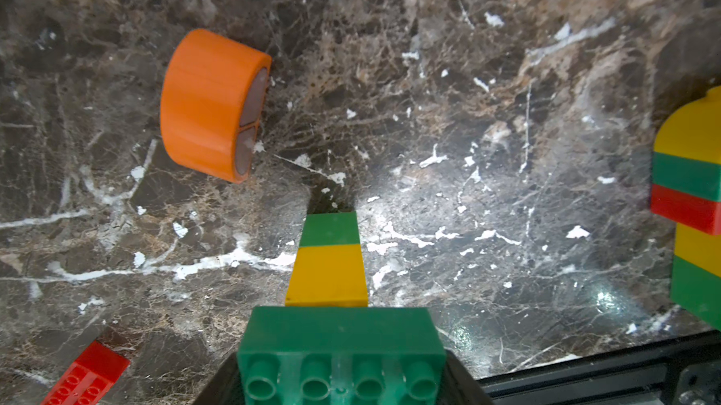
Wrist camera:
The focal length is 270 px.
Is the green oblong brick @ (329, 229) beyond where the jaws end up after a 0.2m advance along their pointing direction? nope
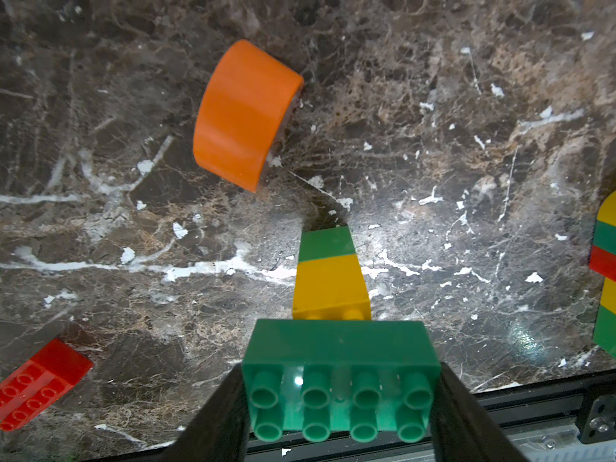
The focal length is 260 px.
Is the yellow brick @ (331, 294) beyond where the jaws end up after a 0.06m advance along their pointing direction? nope
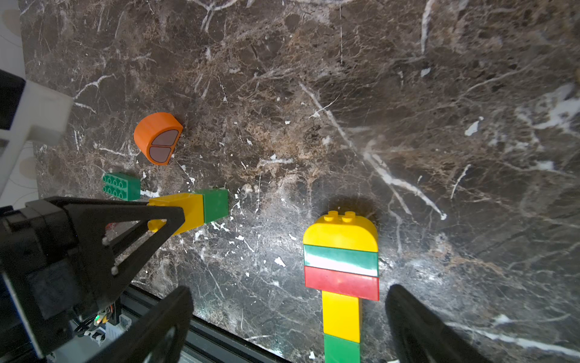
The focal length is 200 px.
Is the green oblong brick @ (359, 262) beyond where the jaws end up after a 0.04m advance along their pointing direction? yep
